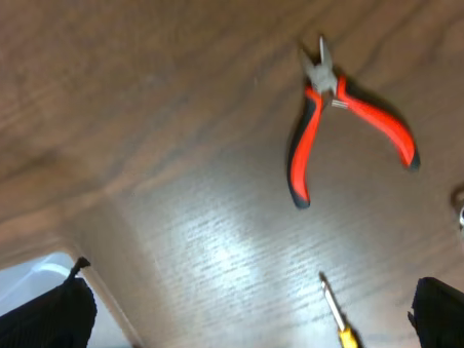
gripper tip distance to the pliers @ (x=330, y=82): 152 millimetres
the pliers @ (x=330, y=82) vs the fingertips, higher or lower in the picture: higher
